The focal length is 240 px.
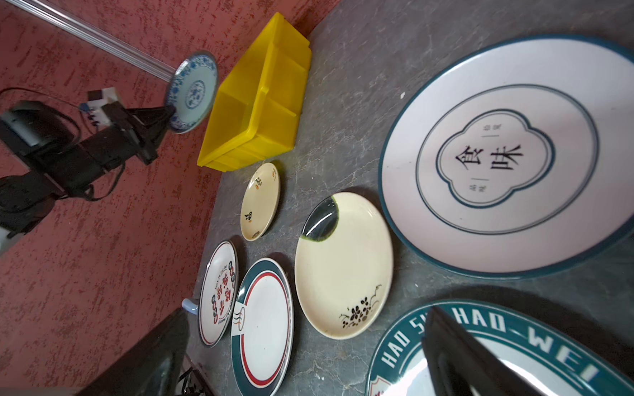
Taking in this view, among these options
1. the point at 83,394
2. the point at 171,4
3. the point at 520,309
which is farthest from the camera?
the point at 171,4

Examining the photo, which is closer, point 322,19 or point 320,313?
point 320,313

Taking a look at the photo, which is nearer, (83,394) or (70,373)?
(83,394)

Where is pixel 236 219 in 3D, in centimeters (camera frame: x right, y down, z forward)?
(-20.2, 4.9, 59.3)

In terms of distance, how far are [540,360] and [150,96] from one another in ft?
3.135

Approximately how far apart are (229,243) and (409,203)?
404mm

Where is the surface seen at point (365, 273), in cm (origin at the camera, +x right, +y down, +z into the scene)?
(5.2, 7.6, 26.8)

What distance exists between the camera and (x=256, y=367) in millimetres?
366

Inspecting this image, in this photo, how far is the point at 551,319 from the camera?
0.163 m

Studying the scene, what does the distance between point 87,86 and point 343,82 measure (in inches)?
28.74

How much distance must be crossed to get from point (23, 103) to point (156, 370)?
1.544 feet

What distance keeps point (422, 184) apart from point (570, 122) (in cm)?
10.5

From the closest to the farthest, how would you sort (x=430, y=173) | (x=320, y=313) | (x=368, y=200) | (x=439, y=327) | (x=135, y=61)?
(x=439, y=327) < (x=430, y=173) < (x=368, y=200) < (x=320, y=313) < (x=135, y=61)

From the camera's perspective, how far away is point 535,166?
18.0cm

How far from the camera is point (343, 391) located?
0.257 meters

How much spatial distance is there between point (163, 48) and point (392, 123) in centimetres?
74.7

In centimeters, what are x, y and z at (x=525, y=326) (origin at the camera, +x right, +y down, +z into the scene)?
(12.6, 7.3, 15.8)

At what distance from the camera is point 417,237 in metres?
0.223

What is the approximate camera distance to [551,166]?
0.174 meters

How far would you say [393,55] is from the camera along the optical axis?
32.1 centimetres

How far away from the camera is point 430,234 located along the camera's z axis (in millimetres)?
220

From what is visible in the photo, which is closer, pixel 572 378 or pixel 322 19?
pixel 572 378

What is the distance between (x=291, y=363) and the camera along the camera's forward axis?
0.324 metres
